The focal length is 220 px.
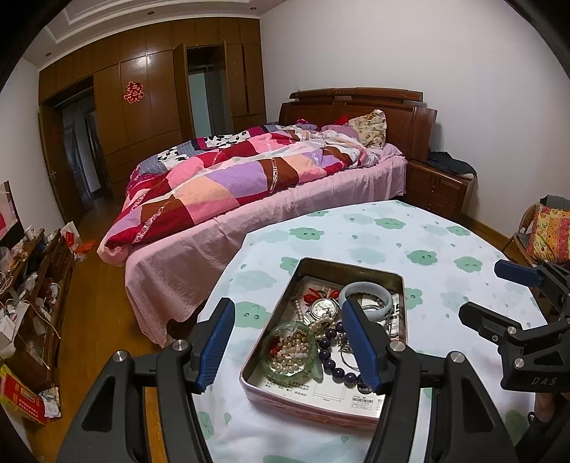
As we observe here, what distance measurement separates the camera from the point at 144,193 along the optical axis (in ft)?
3.242

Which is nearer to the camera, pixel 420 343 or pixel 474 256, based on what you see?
pixel 420 343

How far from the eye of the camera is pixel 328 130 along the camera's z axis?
1493 mm

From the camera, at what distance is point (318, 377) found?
202mm

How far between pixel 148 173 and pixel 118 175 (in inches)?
66.77

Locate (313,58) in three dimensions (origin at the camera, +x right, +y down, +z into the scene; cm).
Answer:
(32.6, -233.2, 197.1)

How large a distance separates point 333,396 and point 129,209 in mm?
1119

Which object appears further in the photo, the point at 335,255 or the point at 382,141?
the point at 382,141

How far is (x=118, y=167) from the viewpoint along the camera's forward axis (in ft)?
7.156

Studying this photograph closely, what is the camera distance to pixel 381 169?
1328 mm

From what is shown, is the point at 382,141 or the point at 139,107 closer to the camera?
the point at 382,141

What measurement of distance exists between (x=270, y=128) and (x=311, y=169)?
140.8 cm

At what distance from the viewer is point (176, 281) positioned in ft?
2.521

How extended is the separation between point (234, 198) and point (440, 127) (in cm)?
179.9

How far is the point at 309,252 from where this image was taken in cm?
38.6

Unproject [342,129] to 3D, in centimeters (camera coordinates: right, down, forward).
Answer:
(45.2, -94.5, 157.4)

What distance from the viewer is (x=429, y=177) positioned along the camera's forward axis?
1343 mm
